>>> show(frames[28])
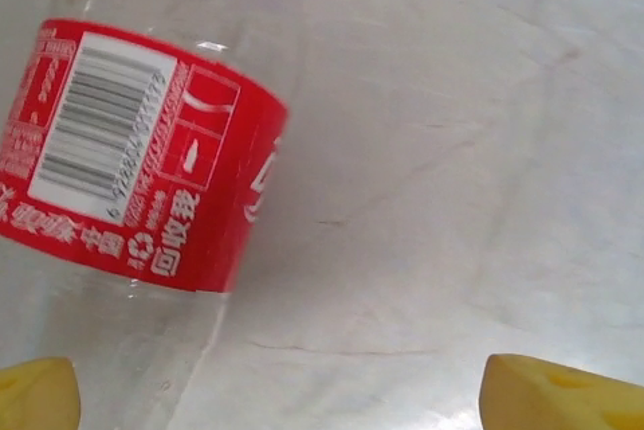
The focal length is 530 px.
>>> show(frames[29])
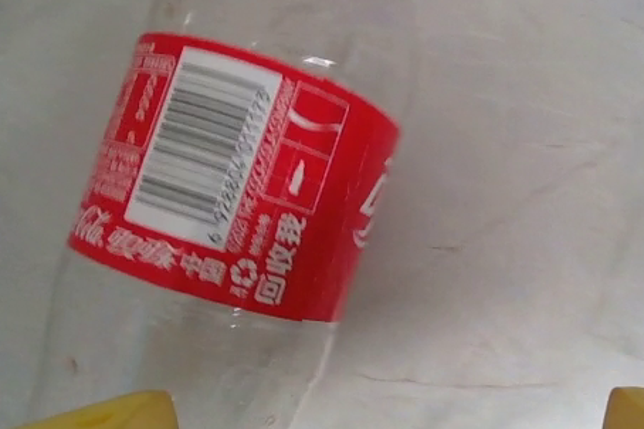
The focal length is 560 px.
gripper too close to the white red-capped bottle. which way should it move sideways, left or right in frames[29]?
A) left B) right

B

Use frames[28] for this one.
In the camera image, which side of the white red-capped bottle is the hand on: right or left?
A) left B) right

B

